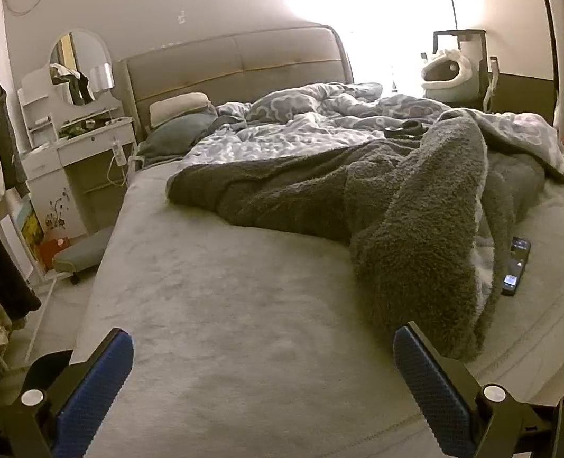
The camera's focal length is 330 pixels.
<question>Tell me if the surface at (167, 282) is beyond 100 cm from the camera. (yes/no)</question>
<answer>no</answer>
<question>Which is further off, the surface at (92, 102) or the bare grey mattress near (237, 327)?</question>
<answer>the surface at (92, 102)</answer>
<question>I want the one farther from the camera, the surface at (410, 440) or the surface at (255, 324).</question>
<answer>the surface at (255, 324)</answer>
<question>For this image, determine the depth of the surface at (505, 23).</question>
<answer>132.6 cm</answer>
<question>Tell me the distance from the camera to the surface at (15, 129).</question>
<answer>142.5 cm</answer>
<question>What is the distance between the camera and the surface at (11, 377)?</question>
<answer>78.7 cm</answer>
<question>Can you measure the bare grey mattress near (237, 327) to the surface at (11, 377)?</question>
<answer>111.1 cm</answer>
